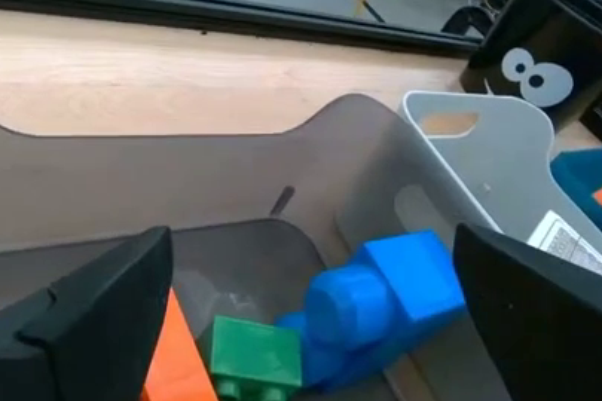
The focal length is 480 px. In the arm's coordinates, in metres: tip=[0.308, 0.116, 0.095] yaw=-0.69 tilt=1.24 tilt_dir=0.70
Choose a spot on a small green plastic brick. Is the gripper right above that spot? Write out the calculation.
Small green plastic brick: at (254, 360)
Where the gripper would land: (196, 365)
Offset right in the image ≈ 0.022 m
Offset up in the image ≈ 0.008 m
Image right, in the arm's axes = (cos(yaw), sin(yaw)) = (cos(-0.69), sin(-0.69)) = (0.771, -0.637)
Image up, in the arm's axes = (-sin(yaw), cos(yaw)) = (0.637, 0.771)
Move = offset right × image right + offset up × image up = 0.022 × (0.771, -0.637) + 0.008 × (0.637, 0.771) = (0.022, -0.008) m
Target = tip + move = (0.308, 0.116) + (0.022, -0.008) = (0.330, 0.108) m
Distance to move = √(0.022² + (-0.008)²) = 0.023 m
Lined up (within 0.02 m)? 0.023 ≥ 0.02, so no
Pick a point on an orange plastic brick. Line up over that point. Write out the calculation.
Orange plastic brick: at (176, 367)
Where the gripper would land: (196, 365)
Offset right in the image ≈ -0.006 m
Offset up in the image ≈ -0.002 m
Image right, in the arm's axes = (cos(yaw), sin(yaw)) = (cos(-0.69), sin(-0.69)) = (0.771, -0.637)
Image up, in the arm's axes = (-sin(yaw), cos(yaw)) = (0.637, 0.771)
Move = offset right × image right + offset up × image up = -0.006 × (0.771, -0.637) + (-0.002) × (0.637, 0.771) = (-0.006, 0.002) m
Target = tip + move = (0.308, 0.116) + (-0.006, 0.002) = (0.302, 0.118) m
Distance to move = √((-0.006)² + 0.002²) = 0.006 m
Already lined up (within 0.02 m)? 0.006 < 0.02, so yes
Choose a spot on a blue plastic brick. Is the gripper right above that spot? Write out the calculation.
Blue plastic brick: at (382, 300)
Where the gripper would land: (196, 365)
Offset right in the image ≈ 0.055 m
Offset up in the image ≈ 0.022 m
Image right, in the arm's axes = (cos(yaw), sin(yaw)) = (cos(-0.69), sin(-0.69)) = (0.771, -0.637)
Image up, in the arm's axes = (-sin(yaw), cos(yaw)) = (0.637, 0.771)
Move = offset right × image right + offset up × image up = 0.055 × (0.771, -0.637) + 0.022 × (0.637, 0.771) = (0.056, -0.018) m
Target = tip + move = (0.308, 0.116) + (0.056, -0.018) = (0.364, 0.098) m
Distance to move = √(0.056² + (-0.018)²) = 0.059 m
Lined up (within 0.02 m)? 0.059 ≥ 0.02, so no
